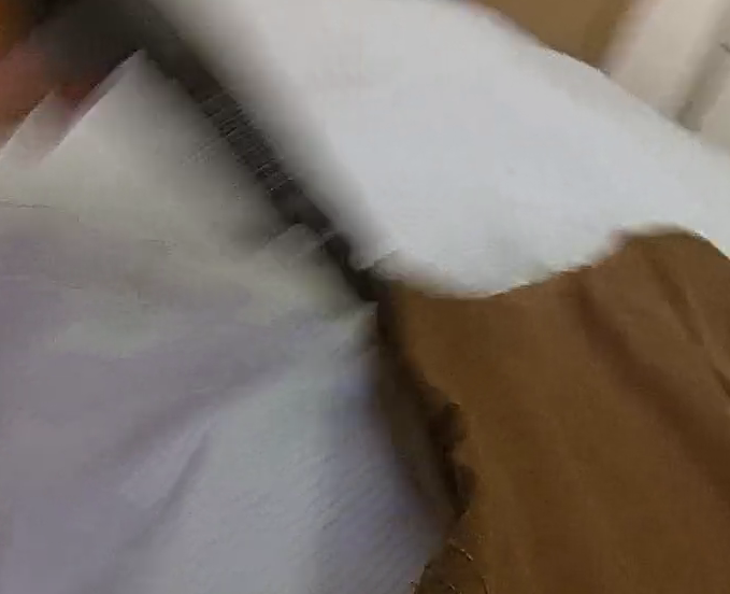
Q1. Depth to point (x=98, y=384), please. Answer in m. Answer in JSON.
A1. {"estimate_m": 0.221}

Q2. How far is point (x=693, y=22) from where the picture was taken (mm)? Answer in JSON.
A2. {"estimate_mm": 2192}

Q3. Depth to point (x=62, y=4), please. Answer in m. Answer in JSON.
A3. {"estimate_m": 0.154}

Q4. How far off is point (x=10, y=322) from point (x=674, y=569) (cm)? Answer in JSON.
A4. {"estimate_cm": 21.3}

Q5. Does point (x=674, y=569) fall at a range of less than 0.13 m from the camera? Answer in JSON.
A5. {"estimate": false}

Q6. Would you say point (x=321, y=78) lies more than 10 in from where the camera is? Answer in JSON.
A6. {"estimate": true}

